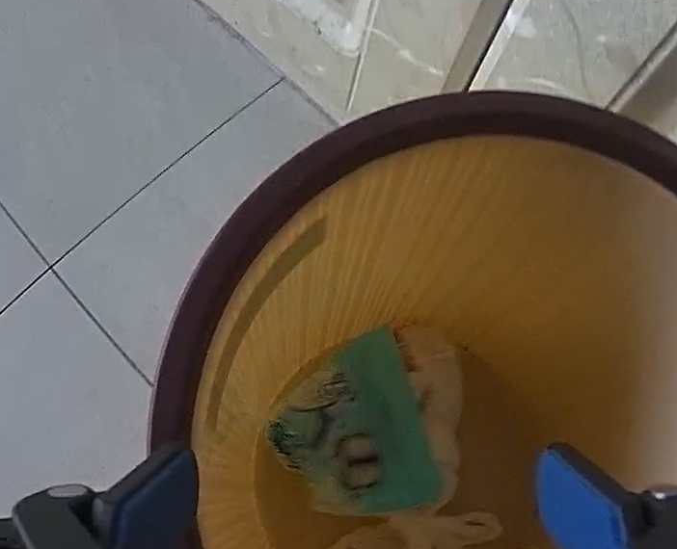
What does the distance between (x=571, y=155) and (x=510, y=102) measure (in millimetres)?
36

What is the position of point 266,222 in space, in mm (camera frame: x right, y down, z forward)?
(-22, -16, 221)

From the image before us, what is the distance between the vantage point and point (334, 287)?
345 mm

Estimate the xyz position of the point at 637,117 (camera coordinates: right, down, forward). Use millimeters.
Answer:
(117, -63, 262)

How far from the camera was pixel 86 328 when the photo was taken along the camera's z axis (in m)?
0.461

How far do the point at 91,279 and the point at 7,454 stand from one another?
132mm

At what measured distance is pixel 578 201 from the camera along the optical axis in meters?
0.282

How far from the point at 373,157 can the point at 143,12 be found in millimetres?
387

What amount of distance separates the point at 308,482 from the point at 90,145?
0.289m

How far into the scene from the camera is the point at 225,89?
1.724 feet

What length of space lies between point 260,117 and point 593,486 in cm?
45.2

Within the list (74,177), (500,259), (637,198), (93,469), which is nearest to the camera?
(637,198)

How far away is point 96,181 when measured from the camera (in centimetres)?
49.3

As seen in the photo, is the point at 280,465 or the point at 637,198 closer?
the point at 637,198

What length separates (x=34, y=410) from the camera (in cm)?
44.1

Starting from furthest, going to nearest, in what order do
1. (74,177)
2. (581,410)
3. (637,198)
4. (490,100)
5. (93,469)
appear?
(74,177)
(93,469)
(581,410)
(637,198)
(490,100)

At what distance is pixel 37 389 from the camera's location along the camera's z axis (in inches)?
17.51

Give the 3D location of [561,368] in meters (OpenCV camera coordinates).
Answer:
(0.128, 0.054, 0.399)

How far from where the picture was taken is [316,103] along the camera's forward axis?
1.620 ft

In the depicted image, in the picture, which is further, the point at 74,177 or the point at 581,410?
the point at 74,177

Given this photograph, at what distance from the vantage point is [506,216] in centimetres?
30.6

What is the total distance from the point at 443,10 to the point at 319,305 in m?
0.152

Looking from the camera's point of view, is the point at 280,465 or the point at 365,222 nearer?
the point at 365,222
